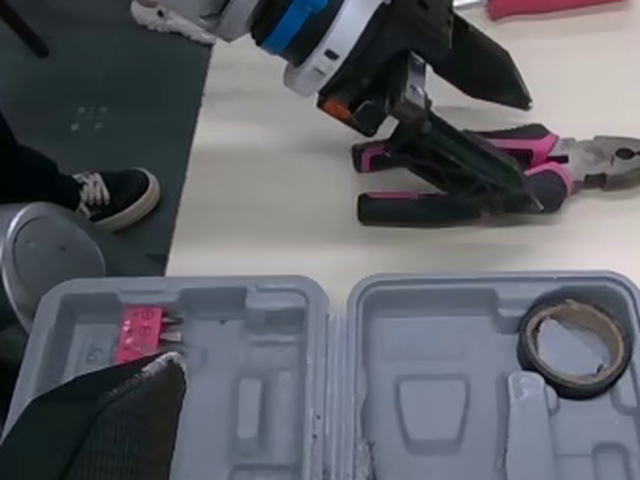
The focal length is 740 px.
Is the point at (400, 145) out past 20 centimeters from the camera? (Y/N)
Y
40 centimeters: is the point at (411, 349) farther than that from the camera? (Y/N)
N
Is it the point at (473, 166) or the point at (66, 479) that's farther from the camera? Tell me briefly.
That would be the point at (473, 166).
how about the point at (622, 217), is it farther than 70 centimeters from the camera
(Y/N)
N
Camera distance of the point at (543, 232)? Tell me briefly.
It's about 33.6 centimeters away.
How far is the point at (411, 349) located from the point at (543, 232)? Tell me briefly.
approx 9.1 centimeters
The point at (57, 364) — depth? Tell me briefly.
Roughly 30.7 centimeters from the viewpoint.
